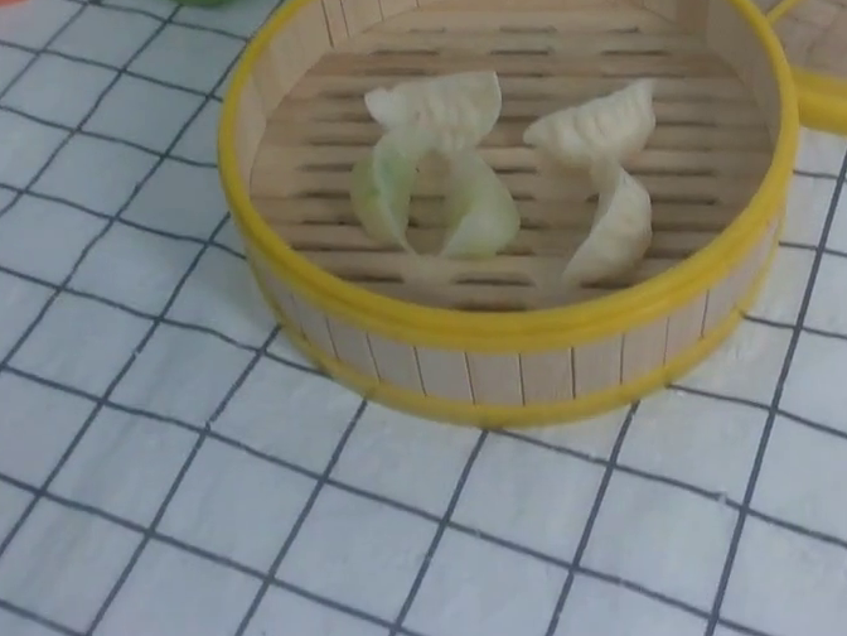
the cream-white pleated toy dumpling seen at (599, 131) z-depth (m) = 0.44
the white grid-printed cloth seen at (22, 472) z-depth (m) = 0.42
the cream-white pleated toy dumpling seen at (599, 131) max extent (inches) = 2
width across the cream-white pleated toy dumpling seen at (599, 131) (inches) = 1
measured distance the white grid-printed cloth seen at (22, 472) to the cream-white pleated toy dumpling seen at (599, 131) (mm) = 248
